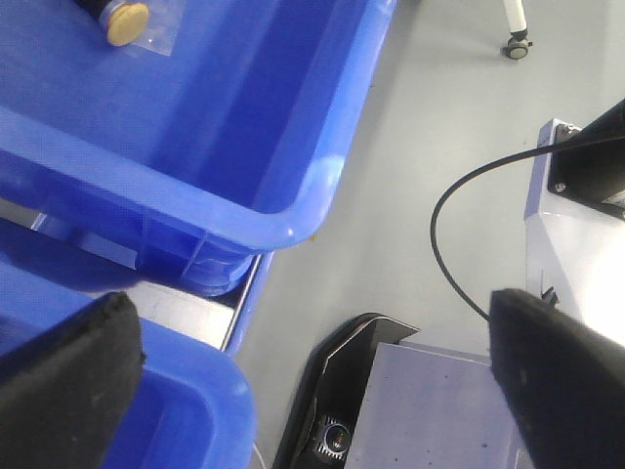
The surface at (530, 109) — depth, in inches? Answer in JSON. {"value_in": 55.2}
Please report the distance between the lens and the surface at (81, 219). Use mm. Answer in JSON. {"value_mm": 256}
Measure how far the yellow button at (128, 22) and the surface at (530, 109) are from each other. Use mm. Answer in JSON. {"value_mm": 1309}
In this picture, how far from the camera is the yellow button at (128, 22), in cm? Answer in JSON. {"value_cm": 34.9}
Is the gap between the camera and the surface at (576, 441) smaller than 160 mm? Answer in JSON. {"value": true}
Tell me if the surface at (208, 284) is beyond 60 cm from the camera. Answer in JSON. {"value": false}
